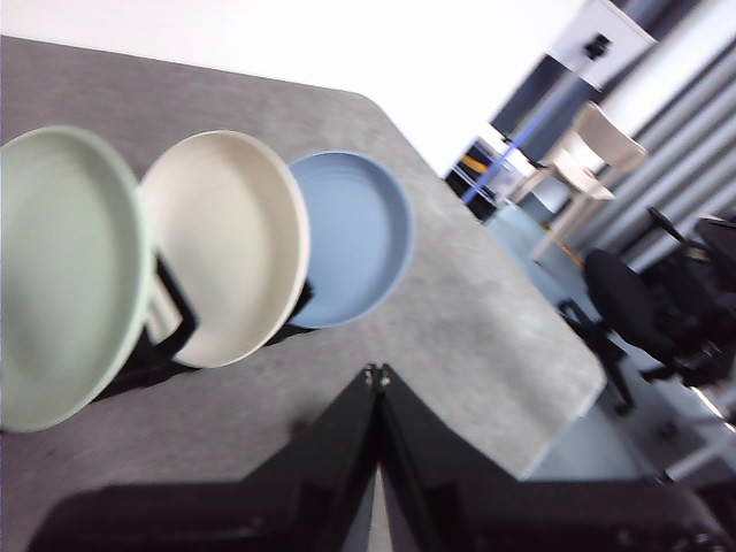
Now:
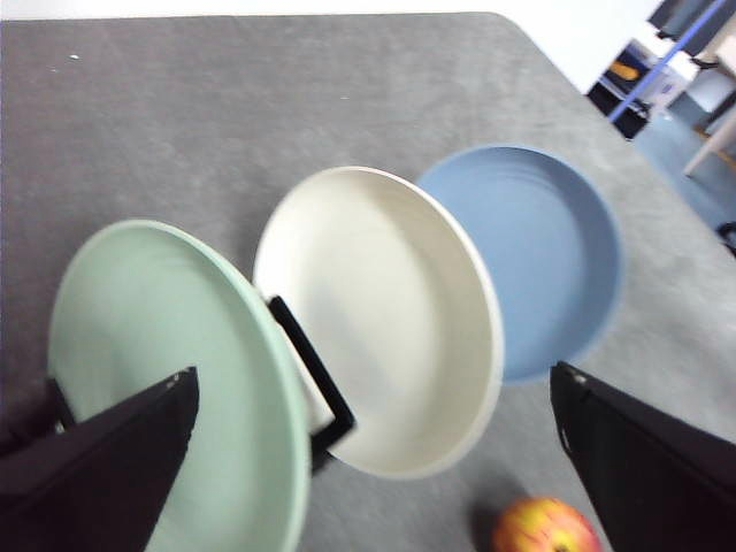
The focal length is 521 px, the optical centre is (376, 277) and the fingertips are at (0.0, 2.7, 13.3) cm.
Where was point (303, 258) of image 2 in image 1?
[172, 207]
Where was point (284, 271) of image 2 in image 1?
[156, 218]
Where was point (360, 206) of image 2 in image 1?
[219, 165]
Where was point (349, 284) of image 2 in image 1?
[207, 226]
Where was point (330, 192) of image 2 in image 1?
[197, 153]
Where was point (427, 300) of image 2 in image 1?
[262, 237]
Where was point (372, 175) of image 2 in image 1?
[229, 138]
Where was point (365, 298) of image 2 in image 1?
[218, 236]
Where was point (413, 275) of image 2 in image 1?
[254, 218]
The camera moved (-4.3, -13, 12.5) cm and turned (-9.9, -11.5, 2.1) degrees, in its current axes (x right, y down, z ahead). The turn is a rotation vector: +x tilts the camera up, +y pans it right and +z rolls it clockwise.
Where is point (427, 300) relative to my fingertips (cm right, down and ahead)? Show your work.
In image 1: (262, 237)
Lens distortion: small
With the camera's turn undone = (262, 237) rotated by (9.9, 11.5, -2.1) degrees = (364, 148)
Disparity in y = 148 − 300 = -152 px
Pixels from centre = 148 − 277 = -129 px
Depth = (focal length × move down − pixels from centre × move ahead) / disparity = (521 × (-13) − (-129) × 12.5) / (-152) = (-6773 − (-1612.5)) / (-152) = -5160.5 / (-152) = 34.0 cm
Right of the camera = (x − centre x) × depth / focal length = (427 − 376) × 34.0 / 521 = 3.3 cm
Down from the camera = (y − centre y) × depth / focal length = (300 − 277) × 34.0 / 521 = 1.5 cm
From the fingertips = (right, down, depth) − fingertips = (3.3, 1.5, 34.0) − (0.0, 2.7, 13.3) = (3.3, -1.2, 20.7) cm
Between the fingers? no
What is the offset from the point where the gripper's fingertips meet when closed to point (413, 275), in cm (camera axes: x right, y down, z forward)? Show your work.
In image 1: (254, 218)
Lens distortion: small
With the camera's turn undone = (254, 218) rotated by (9.9, 11.5, -2.1) degrees = (355, 129)
Disparity in y = 129 − 275 = -146 px
Pixels from centre = 129 − 277 = -148 px
Depth = (focal length × move down − pixels from centre × move ahead) / disparity = (521 × (-13) − (-148) × 12.5) / (-146) = (-6773 − (-1850)) / (-146) = -4923 / (-146) = 33.7 cm
Right of the camera = (x − centre x) × depth / focal length = (413 − 376) × 33.7 / 521 = 2.4 cm
Down from the camera = (y − centre y) × depth / focal length = (275 − 277) × 33.7 / 521 = -0.1 cm
From the fingertips = (right, down, depth) − fingertips = (2.4, -0.1, 33.7) − (0.0, 2.7, 13.3) = (2.4, -2.8, 20.4) cm
Between the fingers? no
